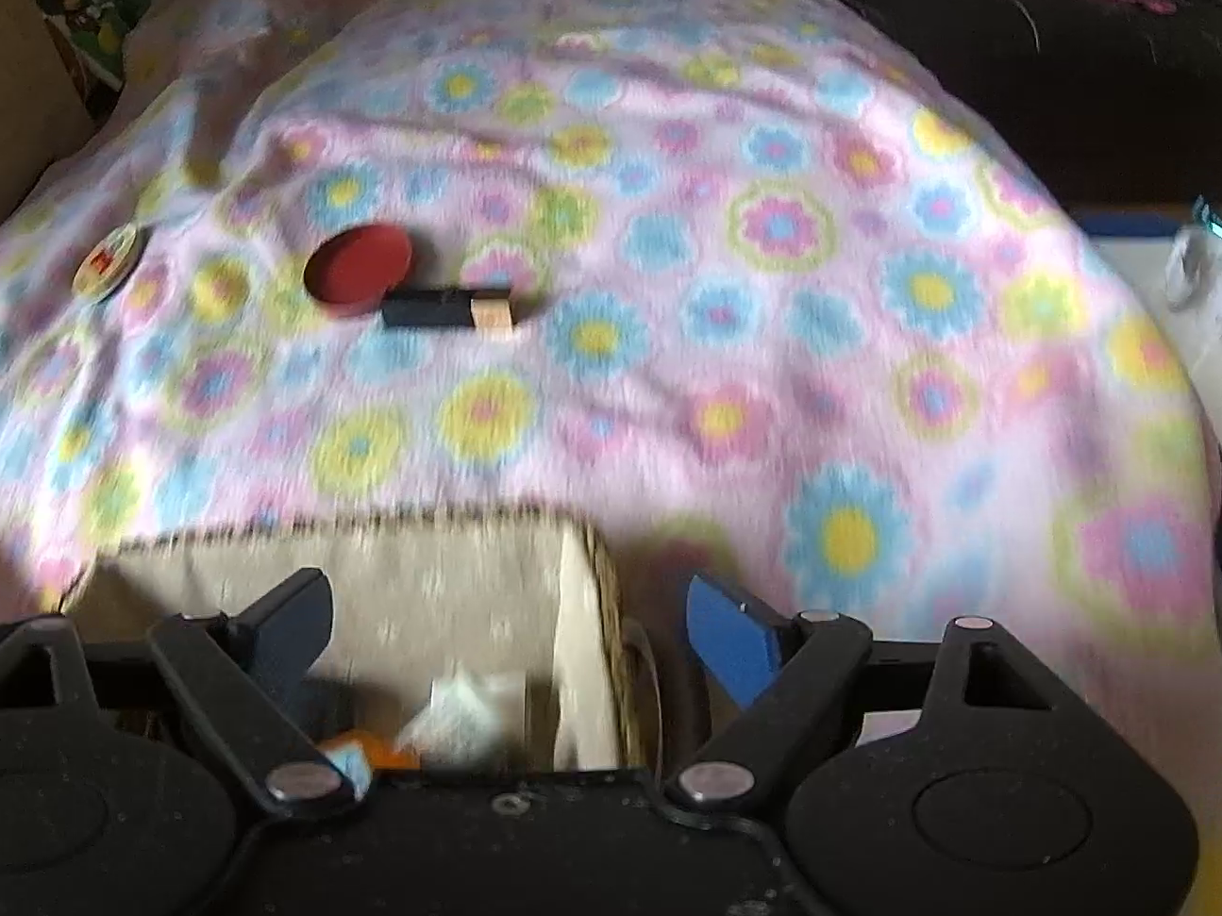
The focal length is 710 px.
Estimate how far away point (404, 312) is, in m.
0.408
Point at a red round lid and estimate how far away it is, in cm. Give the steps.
Position in the image: (361, 261)
Edges: (320, 304), (399, 227)
Size in pixels = √((399 − 320)² + (304 − 227)²) = 110 px
True size ≈ 7.3 cm
Depth = focal length × true size ÷ size in pixels = 710 × 7.3 ÷ 110 = 47.1 cm
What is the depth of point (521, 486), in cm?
31.1
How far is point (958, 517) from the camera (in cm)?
22.9
